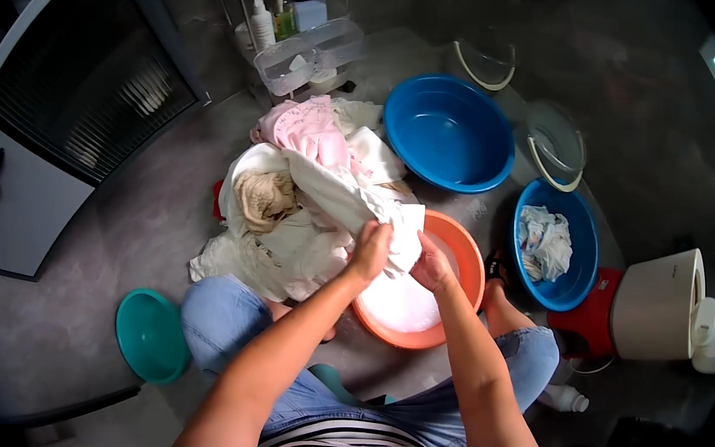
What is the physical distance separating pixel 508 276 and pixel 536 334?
39.1 centimetres

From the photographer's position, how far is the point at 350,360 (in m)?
0.74

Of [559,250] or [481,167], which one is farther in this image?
[481,167]

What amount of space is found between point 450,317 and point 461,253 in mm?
357

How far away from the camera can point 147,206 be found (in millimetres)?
813

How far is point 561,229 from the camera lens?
79.8 cm

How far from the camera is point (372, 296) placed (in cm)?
82.5

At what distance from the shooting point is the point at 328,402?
0.39 metres

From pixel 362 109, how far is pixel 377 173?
1.094 ft

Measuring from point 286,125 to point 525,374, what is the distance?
0.81 metres

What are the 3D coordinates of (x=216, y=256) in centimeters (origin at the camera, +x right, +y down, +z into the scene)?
(-41.7, 9.8, 71.1)

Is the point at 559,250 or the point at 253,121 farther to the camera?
the point at 253,121

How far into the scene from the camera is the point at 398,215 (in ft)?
1.31

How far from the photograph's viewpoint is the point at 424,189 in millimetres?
889

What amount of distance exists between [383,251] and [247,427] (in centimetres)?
28.7

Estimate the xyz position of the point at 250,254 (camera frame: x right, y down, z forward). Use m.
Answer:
(-0.295, 0.086, 0.694)

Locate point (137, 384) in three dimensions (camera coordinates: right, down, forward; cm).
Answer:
(-82.9, 61.9, 60.7)

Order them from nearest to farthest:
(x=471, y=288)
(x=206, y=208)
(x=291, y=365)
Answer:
(x=291, y=365)
(x=471, y=288)
(x=206, y=208)

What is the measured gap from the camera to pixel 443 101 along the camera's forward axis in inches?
33.44

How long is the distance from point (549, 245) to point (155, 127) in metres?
1.15

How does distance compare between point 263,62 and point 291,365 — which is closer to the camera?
point 291,365

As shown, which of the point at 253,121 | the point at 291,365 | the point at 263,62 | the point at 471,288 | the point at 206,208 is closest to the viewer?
the point at 291,365

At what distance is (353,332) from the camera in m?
0.76
